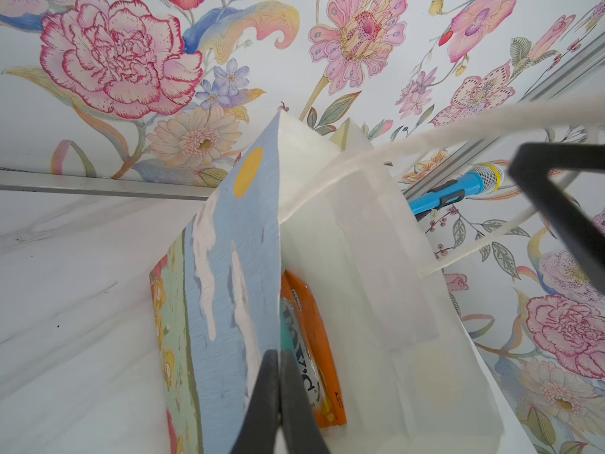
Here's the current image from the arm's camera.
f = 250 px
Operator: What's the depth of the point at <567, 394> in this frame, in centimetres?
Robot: 60cm
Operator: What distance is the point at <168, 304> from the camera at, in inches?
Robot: 10in
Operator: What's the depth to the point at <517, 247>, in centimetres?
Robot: 65cm
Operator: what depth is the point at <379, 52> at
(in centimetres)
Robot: 39cm
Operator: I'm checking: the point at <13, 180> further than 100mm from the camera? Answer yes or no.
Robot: Yes
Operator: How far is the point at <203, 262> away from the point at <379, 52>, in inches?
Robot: 16in
